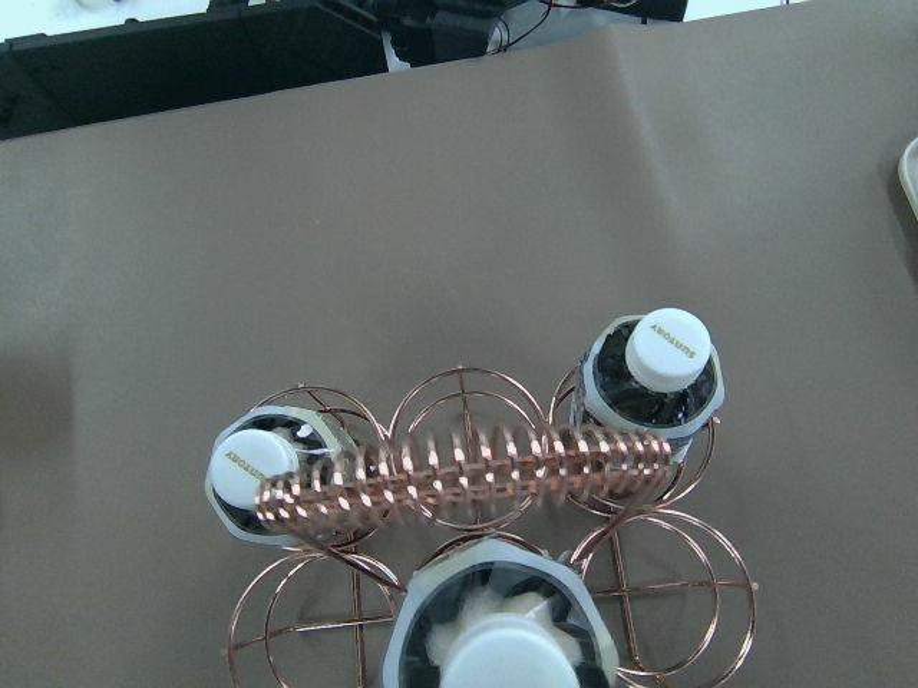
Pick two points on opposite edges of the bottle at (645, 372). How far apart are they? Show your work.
Real span ≈ 6.1 cm
Edge pixels: (588, 351), (722, 402)
Span in pixels = √((722 - 588)² + (402 - 351)²) = 143 px
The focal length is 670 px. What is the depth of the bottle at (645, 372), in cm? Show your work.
Distance = focal length × real span / span in pixels = 670 × 6.1 / 143 = 28.6 cm
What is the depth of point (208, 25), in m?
0.543
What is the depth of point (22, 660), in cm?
43.2
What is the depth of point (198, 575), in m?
0.445
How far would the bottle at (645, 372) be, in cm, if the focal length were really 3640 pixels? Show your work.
Distance = focal length × real span / span in pixels = 3640 × 6.1 / 143 = 155.3 cm
